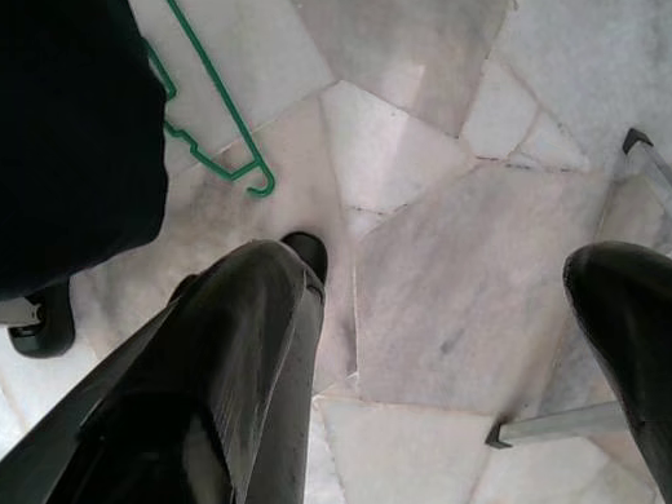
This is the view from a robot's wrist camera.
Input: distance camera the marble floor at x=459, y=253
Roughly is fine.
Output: ~64 cm
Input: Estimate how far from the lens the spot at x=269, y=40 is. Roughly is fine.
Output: ~61 cm
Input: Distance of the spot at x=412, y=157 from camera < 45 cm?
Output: no
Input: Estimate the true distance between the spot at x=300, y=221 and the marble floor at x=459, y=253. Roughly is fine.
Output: ~20 cm
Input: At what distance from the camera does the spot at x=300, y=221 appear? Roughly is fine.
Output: ~63 cm
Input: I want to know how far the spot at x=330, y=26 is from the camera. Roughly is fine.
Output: ~61 cm
